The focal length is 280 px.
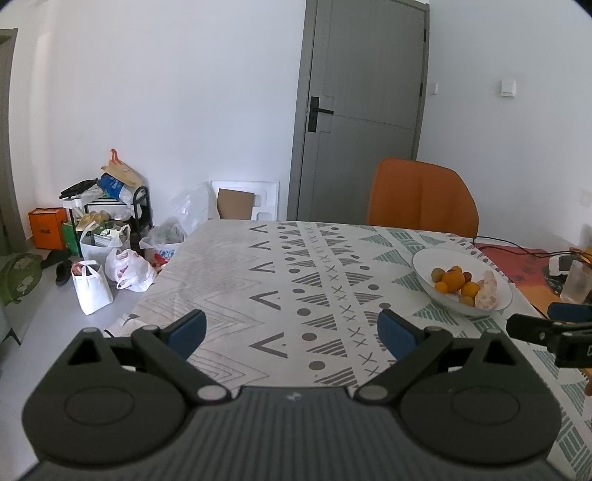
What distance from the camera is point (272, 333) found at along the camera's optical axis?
0.329 m

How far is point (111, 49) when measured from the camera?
1243 millimetres

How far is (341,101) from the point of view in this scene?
1.577 metres

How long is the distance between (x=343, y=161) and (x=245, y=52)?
979 mm

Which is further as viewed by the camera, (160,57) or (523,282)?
(160,57)

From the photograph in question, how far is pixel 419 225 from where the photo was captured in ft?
3.078

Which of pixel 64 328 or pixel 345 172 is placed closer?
pixel 64 328

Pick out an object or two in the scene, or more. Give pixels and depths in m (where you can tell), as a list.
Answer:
- orange box [48, 228]
- chair [422, 196]: 0.929 m
- bowl [429, 259]: 0.485 m

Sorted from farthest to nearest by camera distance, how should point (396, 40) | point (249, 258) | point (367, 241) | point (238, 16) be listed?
point (396, 40) > point (238, 16) > point (367, 241) > point (249, 258)

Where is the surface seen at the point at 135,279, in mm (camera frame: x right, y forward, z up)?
(-888, 1361, -179)

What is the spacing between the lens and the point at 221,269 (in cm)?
44.3

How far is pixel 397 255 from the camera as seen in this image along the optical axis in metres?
0.536

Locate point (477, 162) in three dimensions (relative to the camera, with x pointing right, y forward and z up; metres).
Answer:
(0.940, 1.133, 0.432)

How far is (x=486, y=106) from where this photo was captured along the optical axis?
99.5 centimetres

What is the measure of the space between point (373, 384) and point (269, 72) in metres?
1.821

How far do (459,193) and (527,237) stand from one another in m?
0.376

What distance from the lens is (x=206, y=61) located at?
55.34 inches

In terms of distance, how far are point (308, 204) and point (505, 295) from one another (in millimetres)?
1558
